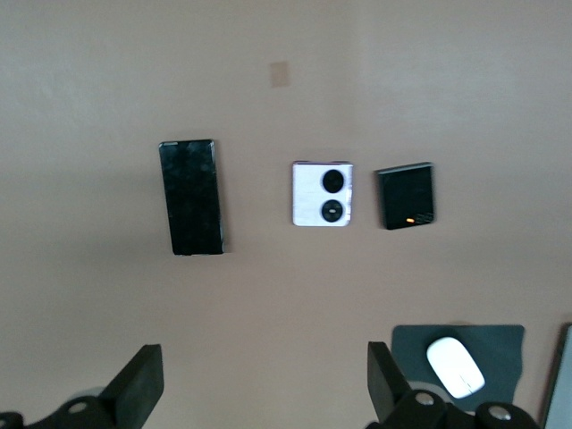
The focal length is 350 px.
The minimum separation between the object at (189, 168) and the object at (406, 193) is 0.209m.
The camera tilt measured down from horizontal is 77°.
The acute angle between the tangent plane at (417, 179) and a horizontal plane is 0°.
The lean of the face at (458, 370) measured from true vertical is 88°.
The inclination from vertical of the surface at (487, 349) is 89°.
